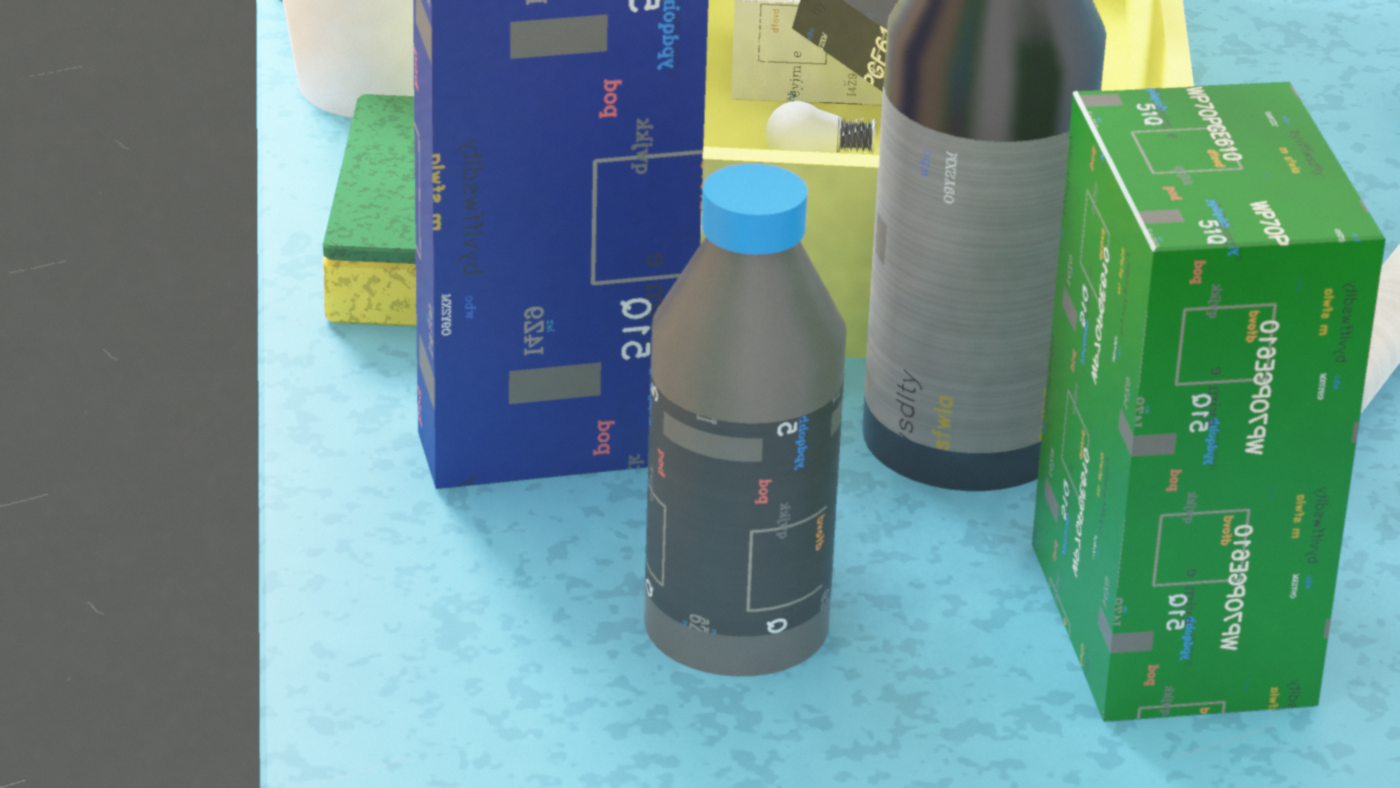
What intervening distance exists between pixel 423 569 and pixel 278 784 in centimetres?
11.6

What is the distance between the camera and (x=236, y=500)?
251.8 cm

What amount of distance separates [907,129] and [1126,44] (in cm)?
34.5

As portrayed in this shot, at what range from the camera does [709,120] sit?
57.44 inches

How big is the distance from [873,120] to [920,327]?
21.1cm

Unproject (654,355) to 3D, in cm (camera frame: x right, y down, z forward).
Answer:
(-1.3, -1.1, 113.0)

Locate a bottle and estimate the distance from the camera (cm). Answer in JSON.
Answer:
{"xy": [744, 437], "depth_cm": 112.0}

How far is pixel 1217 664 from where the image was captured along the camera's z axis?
3.760 feet

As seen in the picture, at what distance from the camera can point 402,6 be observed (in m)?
1.43

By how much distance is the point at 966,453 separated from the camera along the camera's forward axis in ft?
4.09

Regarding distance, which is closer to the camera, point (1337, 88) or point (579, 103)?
point (579, 103)

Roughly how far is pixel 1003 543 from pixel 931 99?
148 mm

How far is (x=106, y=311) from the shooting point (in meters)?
2.71

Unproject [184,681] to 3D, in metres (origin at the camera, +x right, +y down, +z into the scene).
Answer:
(-0.315, 0.175, 2.350)

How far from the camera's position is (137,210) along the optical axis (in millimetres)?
2835

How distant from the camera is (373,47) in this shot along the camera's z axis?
1437 mm

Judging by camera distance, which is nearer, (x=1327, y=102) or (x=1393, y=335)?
(x=1393, y=335)

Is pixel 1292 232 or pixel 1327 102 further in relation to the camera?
pixel 1327 102
